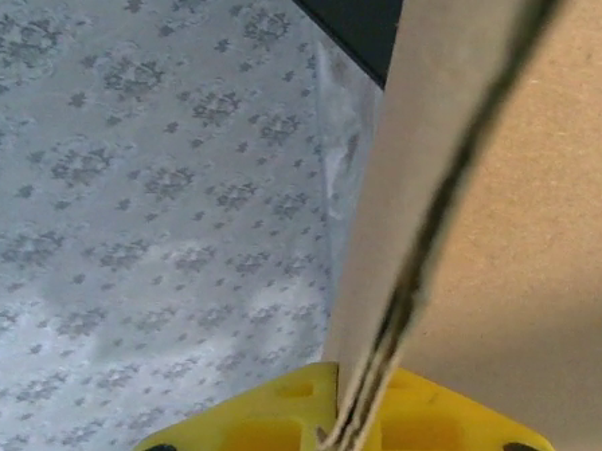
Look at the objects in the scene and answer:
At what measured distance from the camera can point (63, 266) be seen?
499 millimetres

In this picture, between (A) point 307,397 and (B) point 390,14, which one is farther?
(B) point 390,14

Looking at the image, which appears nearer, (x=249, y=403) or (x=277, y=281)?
(x=249, y=403)

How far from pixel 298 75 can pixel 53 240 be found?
0.911 ft

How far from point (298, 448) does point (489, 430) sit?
0.085 feet

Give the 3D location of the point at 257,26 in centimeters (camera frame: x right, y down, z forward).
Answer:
(-4.0, -18.1, 46.6)

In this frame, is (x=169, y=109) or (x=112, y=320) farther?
(x=112, y=320)

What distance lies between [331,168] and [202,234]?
0.158 m

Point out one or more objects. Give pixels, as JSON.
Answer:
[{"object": "paper box", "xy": [601, 134]}]

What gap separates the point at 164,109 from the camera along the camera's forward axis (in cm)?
46.3

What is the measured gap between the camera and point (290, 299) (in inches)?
30.27

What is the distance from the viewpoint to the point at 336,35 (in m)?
0.335

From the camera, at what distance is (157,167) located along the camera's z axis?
0.495 m

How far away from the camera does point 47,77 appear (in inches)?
15.32

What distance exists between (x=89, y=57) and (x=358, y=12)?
0.215 meters

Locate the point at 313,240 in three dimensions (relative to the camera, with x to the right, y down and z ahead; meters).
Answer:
(0.018, 0.020, 0.718)

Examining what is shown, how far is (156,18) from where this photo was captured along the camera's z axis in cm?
40.9

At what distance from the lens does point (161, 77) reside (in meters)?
0.443
